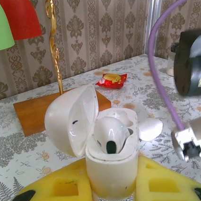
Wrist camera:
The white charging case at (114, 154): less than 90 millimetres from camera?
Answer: yes
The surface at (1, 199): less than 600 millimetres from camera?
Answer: yes
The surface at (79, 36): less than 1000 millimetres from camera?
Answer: yes
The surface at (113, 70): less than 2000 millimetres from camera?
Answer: yes
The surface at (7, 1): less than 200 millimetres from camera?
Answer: no
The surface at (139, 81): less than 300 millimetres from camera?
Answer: no
